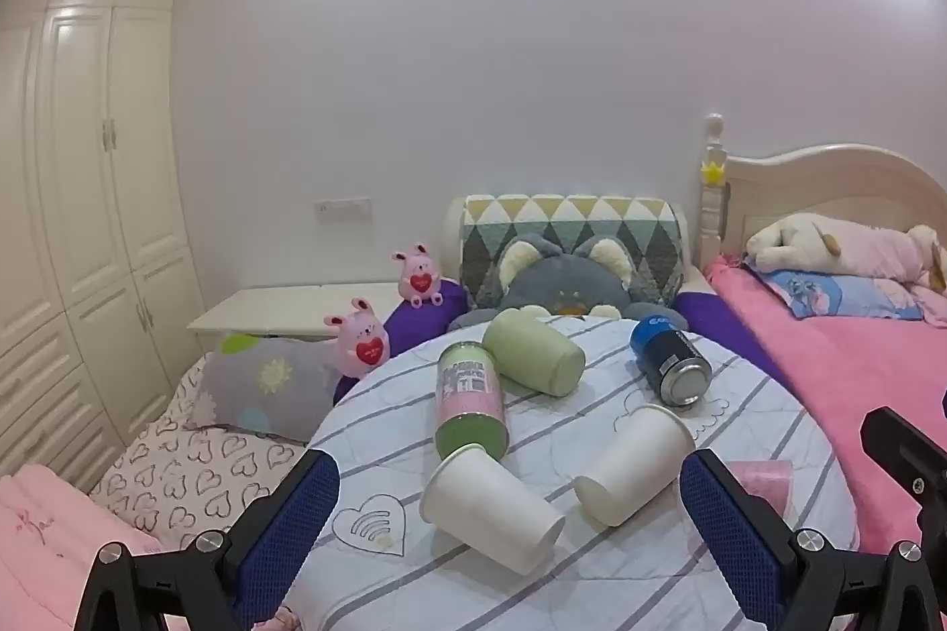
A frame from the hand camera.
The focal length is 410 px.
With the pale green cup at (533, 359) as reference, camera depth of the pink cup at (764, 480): closer.
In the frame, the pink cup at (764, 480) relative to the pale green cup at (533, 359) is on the right.
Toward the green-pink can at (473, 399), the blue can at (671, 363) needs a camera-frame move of 8in left, 1in down and 2in back.
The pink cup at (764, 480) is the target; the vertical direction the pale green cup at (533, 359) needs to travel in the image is down.
